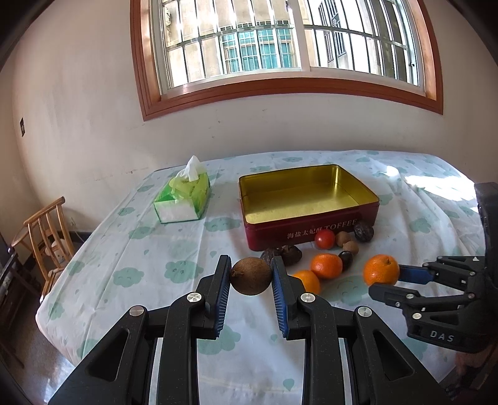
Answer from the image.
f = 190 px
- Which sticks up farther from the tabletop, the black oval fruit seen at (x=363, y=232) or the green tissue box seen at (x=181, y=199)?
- The green tissue box.
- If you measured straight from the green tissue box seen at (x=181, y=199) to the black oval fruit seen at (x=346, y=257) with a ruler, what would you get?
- About 30.4 cm.
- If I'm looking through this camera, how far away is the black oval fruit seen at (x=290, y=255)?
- About 25.2 cm.
